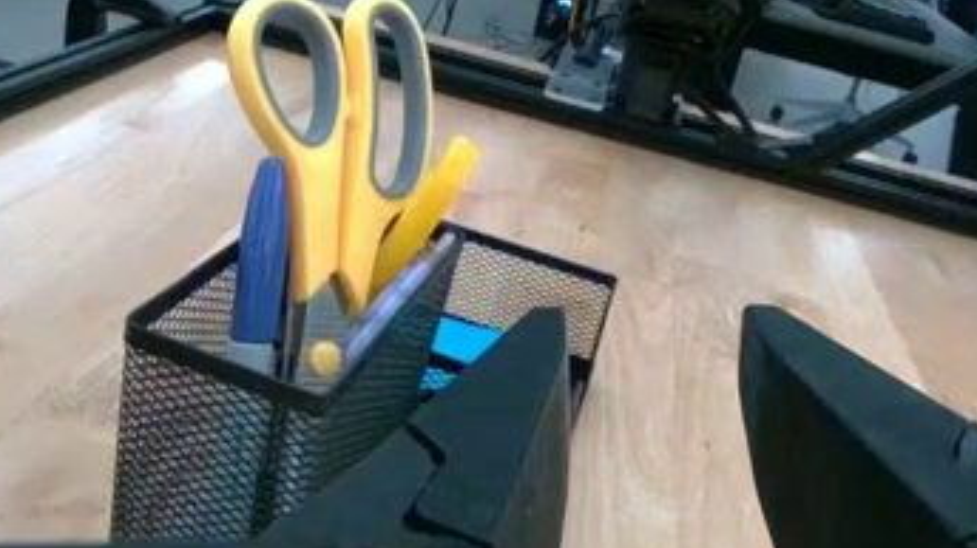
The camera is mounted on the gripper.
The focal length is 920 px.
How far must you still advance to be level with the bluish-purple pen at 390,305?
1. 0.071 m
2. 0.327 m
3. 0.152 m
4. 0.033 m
3
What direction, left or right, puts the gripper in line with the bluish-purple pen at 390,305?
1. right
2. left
2
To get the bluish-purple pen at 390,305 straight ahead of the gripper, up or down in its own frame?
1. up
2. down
2
